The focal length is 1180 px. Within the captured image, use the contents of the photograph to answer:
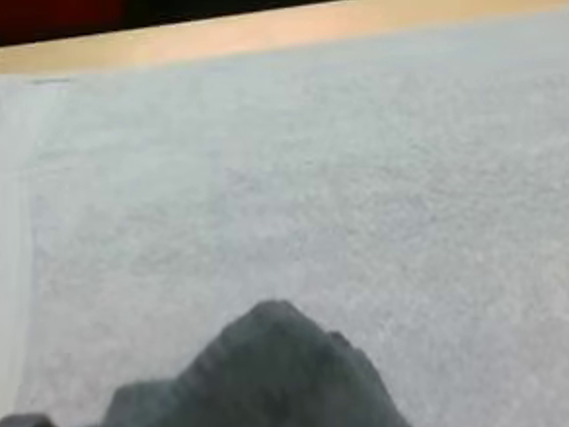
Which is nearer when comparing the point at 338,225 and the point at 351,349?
the point at 351,349

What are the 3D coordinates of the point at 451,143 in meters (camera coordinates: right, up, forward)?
(0.101, 0.043, 0.713)

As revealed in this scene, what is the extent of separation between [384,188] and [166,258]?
0.131 metres

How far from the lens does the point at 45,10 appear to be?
1297 mm

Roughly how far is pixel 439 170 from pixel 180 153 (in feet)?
0.539

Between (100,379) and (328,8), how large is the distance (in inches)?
14.50

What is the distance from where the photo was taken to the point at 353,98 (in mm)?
765

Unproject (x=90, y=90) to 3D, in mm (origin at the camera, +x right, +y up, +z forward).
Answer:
(-131, 84, 819)

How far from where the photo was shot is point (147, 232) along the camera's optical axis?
27.04 inches

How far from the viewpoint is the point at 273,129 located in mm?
752

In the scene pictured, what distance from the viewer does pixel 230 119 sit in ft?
2.515

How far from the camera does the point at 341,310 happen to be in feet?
2.012

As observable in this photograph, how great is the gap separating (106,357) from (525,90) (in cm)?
31.4

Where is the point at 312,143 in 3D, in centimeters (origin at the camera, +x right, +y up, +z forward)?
(1.7, 4.3, 73.4)

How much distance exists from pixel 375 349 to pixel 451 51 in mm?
280

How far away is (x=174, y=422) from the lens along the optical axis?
1.720ft

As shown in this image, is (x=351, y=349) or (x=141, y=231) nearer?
(x=351, y=349)

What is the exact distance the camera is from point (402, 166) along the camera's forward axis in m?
0.700

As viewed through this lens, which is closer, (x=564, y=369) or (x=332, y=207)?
(x=564, y=369)

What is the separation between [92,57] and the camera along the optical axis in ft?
2.809

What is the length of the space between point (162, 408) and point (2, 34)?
2.915 ft
